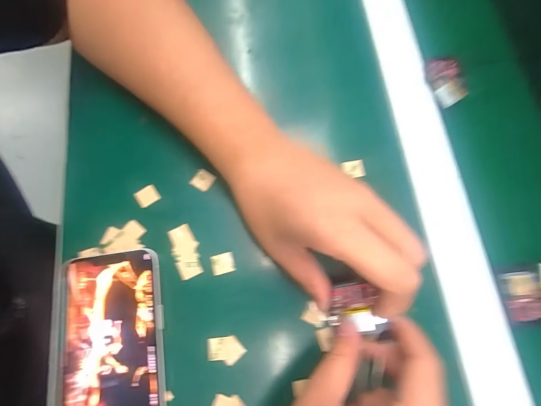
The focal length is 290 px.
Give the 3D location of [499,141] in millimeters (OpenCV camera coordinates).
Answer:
(511, -138, 646)

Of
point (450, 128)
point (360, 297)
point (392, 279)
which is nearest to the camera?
point (392, 279)

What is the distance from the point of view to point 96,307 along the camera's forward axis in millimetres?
213

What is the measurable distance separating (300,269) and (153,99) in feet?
0.57

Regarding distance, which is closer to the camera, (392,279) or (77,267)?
(392,279)

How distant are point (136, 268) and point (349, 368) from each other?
164mm

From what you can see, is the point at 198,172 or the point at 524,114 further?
the point at 524,114

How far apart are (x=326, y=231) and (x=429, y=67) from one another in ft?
0.73

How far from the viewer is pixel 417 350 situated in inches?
6.57

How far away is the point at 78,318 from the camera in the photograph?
0.693ft

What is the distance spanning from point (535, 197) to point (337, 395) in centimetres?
71.1

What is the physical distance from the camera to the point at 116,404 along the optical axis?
19.8 cm

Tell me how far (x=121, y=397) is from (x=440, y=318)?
0.48m

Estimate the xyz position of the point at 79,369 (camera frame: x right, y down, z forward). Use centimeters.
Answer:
(-13.4, 11.7, 20.3)

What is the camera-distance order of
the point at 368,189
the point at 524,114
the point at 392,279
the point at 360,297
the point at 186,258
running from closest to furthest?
1. the point at 392,279
2. the point at 368,189
3. the point at 360,297
4. the point at 186,258
5. the point at 524,114

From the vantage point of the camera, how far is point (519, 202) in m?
0.64

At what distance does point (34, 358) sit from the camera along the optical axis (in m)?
0.23

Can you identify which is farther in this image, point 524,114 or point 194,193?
point 524,114

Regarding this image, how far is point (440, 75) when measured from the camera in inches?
10.79

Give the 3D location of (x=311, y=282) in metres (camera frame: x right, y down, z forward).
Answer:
(0.028, 0.054, 0.198)

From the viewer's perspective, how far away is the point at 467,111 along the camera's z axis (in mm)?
659

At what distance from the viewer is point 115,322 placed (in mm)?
211

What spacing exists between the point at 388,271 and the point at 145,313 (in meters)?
0.17
